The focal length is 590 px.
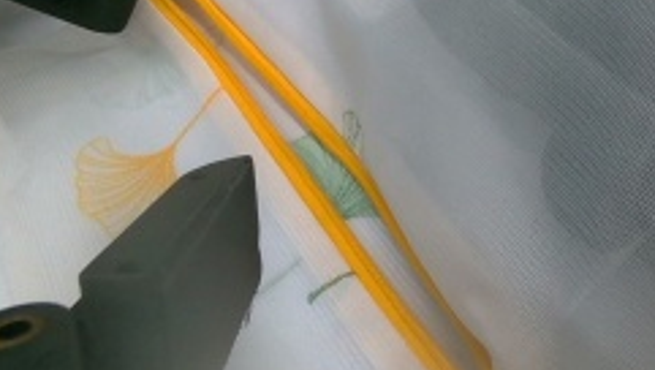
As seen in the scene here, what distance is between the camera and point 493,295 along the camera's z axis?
0.482 feet

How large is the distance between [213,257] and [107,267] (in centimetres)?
1.5

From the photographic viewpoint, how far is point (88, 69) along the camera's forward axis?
0.234m

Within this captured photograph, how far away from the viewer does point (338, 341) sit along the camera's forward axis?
0.153 m

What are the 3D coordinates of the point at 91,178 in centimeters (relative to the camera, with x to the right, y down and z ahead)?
(-7.5, -0.3, 20.5)

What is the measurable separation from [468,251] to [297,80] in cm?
8.5

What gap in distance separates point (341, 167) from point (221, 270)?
0.321ft

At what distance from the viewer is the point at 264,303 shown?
0.164 metres

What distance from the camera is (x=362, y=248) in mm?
165

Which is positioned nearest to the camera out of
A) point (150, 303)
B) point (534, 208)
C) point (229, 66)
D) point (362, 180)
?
point (150, 303)

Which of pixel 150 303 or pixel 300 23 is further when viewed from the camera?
pixel 300 23

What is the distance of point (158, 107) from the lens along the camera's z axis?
214 millimetres

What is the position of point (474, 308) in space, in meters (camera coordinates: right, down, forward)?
(0.037, 0.031, 0.146)

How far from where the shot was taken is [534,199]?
0.150 metres

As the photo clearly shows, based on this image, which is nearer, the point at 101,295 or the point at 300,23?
the point at 101,295

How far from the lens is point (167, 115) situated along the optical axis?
21.1cm

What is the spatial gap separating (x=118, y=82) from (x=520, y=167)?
14.9 cm

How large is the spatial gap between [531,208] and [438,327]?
39 millimetres

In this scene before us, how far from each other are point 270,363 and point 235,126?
8.0 cm

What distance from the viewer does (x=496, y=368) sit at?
138mm

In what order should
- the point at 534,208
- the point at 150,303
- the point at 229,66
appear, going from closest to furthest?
1. the point at 150,303
2. the point at 534,208
3. the point at 229,66

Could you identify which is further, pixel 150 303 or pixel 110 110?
pixel 110 110

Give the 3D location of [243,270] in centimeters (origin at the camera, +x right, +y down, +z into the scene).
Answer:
(-1.3, 1.3, 9.5)
